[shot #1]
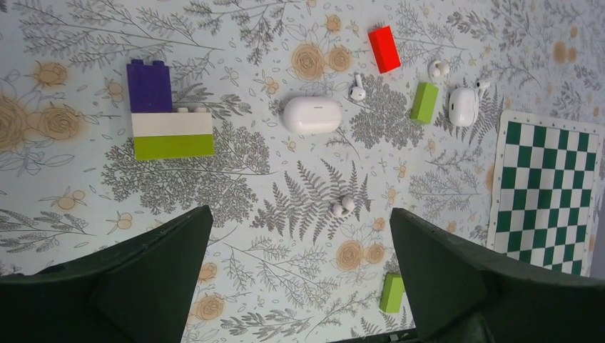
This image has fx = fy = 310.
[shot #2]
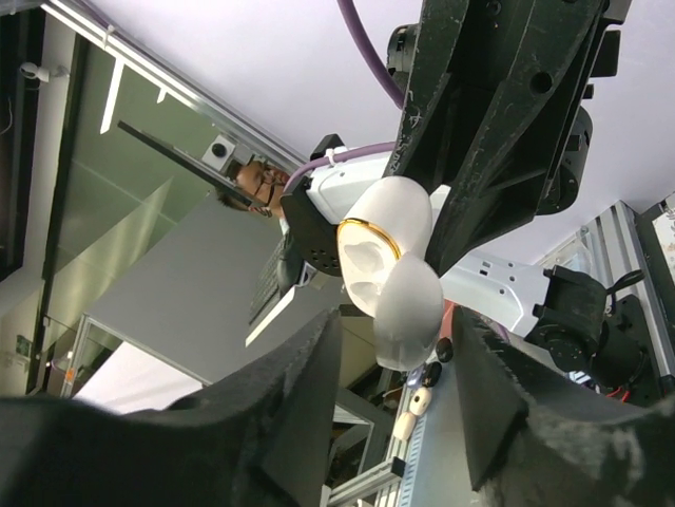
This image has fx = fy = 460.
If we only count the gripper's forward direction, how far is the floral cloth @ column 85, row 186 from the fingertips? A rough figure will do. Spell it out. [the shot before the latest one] eighty millimetres
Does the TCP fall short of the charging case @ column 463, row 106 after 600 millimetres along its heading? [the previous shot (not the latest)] no
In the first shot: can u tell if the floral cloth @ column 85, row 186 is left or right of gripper left
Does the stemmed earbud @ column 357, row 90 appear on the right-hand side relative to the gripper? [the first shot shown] yes
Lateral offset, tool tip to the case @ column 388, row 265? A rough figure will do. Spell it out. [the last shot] left: two millimetres
